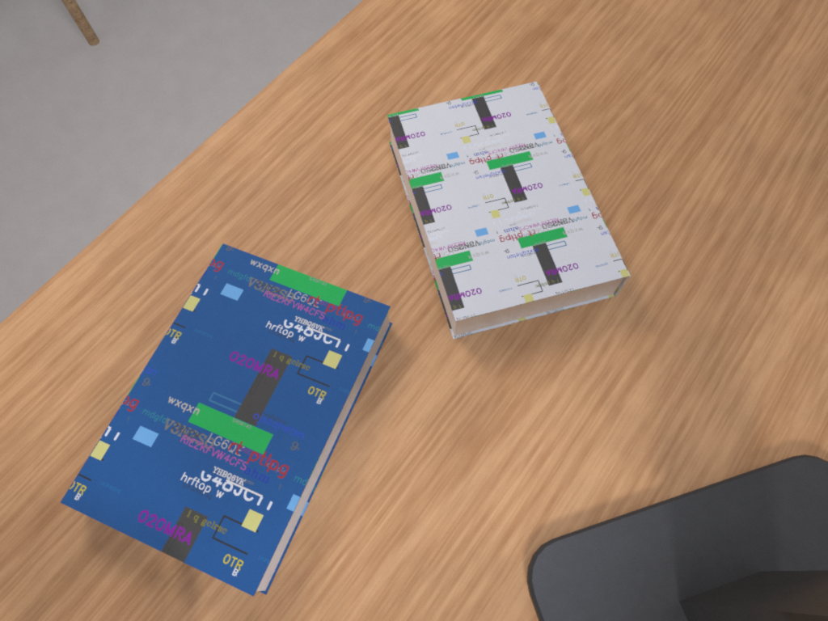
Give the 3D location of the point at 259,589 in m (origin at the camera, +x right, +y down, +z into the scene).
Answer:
(-0.092, 0.166, 0.352)

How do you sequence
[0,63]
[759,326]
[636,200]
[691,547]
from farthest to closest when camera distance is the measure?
[0,63], [636,200], [759,326], [691,547]

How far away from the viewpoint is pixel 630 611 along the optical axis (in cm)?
35.1

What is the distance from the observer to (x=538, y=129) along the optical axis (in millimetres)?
469

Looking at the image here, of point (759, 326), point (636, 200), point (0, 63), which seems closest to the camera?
point (759, 326)

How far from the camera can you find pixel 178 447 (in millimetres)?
373

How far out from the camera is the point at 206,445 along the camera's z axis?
374 millimetres

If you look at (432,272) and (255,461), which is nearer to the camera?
(255,461)

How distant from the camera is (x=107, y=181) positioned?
4.435ft

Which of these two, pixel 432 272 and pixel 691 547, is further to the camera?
pixel 432 272

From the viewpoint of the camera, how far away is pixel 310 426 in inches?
14.86

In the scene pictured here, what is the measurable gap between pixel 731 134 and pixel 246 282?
421mm

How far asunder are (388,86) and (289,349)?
27.2cm

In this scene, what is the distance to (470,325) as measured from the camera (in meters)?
0.423

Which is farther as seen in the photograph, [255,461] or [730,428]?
[730,428]

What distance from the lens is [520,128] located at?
0.469 m

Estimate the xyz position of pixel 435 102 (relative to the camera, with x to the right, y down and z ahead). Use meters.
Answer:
(0.019, -0.185, 0.526)

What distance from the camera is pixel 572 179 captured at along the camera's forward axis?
1.473 ft

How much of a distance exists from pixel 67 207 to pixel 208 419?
1.181 meters

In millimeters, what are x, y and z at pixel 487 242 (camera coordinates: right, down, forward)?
(53, -49, 428)

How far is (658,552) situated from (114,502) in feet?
1.096

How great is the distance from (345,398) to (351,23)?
0.379 m

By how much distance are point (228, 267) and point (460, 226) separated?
0.559 ft
